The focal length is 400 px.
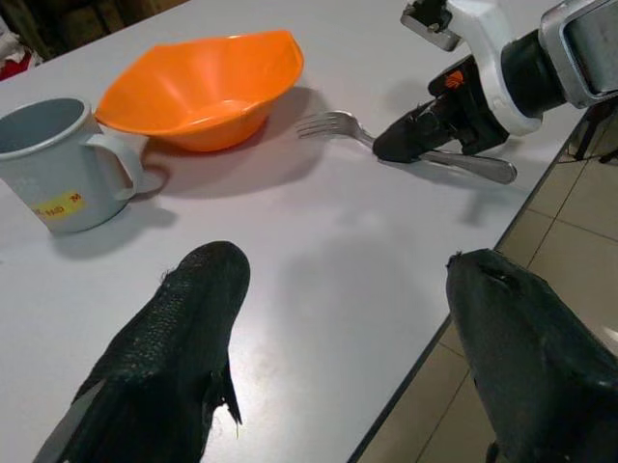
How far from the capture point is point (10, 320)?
257 millimetres

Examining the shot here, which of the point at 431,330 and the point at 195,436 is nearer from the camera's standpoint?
the point at 195,436

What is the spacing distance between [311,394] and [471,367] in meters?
0.132

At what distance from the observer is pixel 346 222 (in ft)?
0.916

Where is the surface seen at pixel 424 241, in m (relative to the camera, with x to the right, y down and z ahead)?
(0.073, 0.005, 0.259)

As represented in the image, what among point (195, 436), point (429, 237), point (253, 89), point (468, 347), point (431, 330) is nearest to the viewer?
point (195, 436)

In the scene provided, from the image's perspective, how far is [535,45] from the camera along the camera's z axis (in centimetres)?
21.2

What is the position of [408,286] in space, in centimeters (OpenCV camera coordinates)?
(5.8, 3.2, 23.7)

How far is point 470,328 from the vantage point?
0.087 metres

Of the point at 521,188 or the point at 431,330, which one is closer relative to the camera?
the point at 431,330

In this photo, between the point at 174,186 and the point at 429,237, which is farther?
the point at 174,186

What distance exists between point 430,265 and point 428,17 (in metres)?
0.148

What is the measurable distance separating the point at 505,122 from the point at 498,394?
202 mm

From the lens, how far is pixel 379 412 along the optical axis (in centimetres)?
19.2

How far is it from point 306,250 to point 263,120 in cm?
14.3

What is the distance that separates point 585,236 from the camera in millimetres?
1004

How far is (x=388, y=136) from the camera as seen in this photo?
0.305 meters

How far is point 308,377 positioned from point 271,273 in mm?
75

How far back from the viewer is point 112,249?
288 millimetres

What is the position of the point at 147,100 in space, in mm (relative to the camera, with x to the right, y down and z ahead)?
(-159, -127, 369)

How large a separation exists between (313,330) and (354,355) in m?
0.028

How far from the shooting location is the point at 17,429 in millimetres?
207

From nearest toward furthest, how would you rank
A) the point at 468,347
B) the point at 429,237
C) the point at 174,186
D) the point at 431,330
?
the point at 468,347 → the point at 431,330 → the point at 429,237 → the point at 174,186
